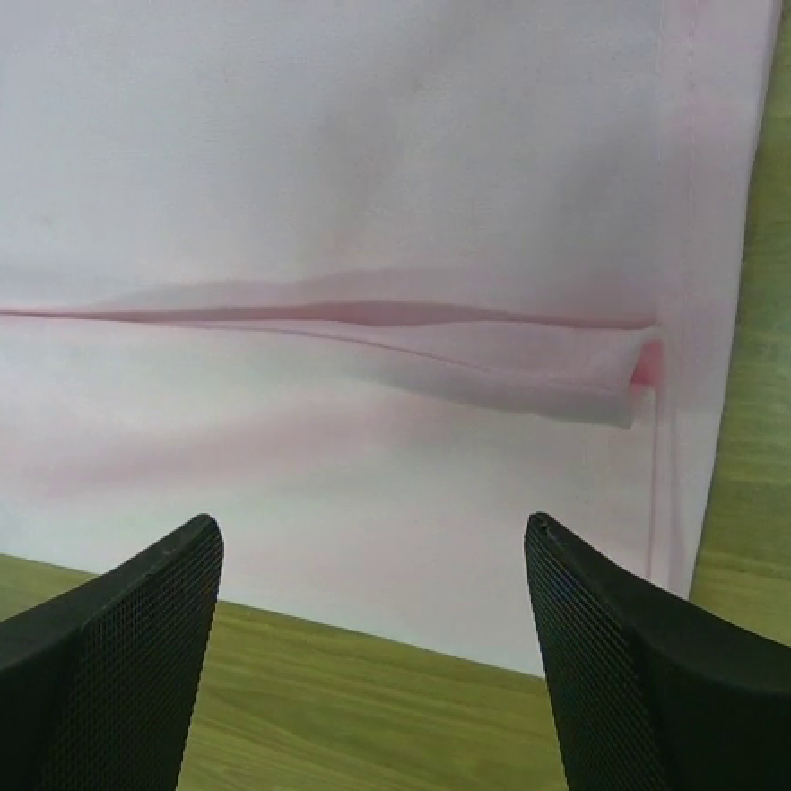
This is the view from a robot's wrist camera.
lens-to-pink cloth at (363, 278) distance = 7.2 inches
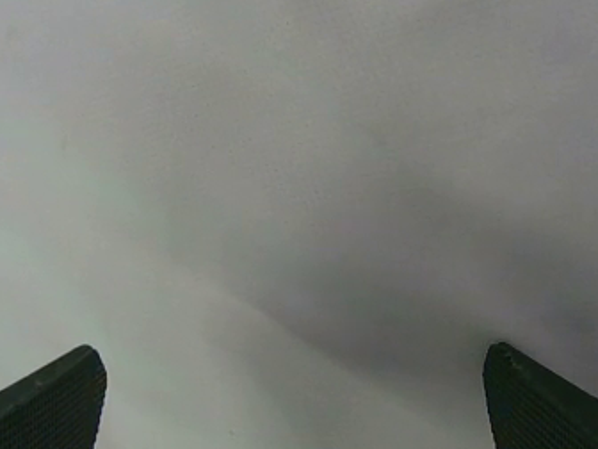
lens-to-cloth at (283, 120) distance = 6.1 inches
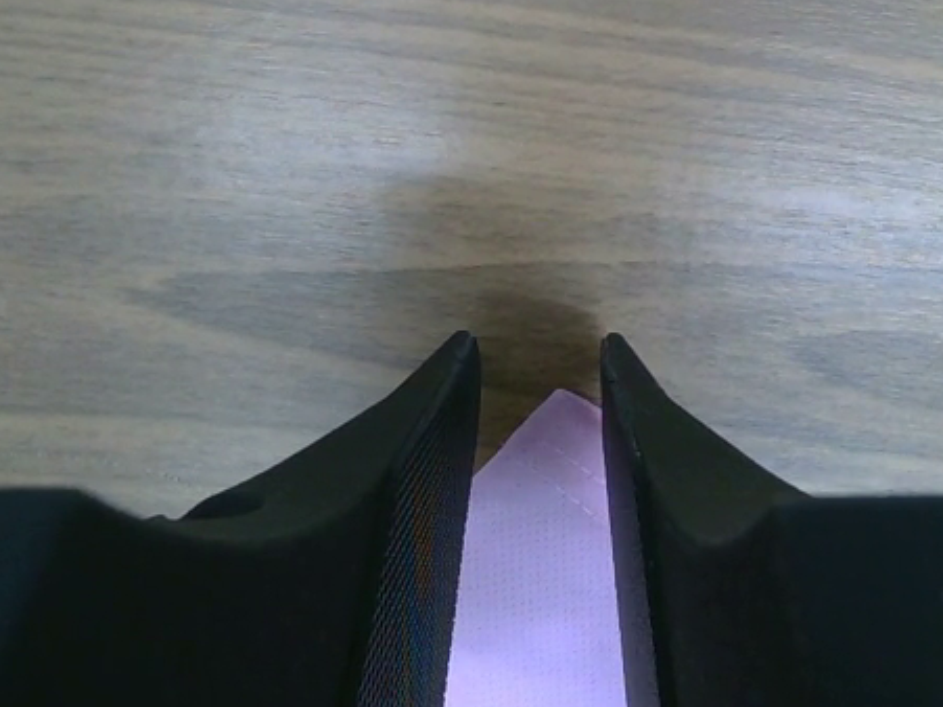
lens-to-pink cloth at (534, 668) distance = 6.4 inches
